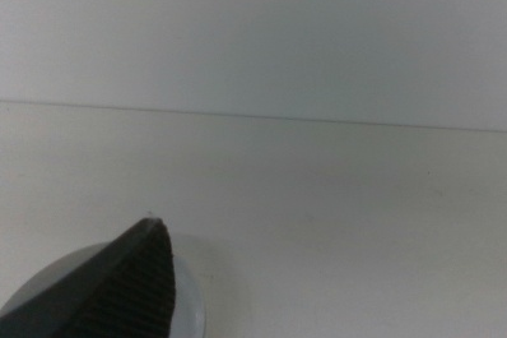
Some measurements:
Fingertips to the grey bowl @ (x=187, y=306): how far in mm? Number only.
426
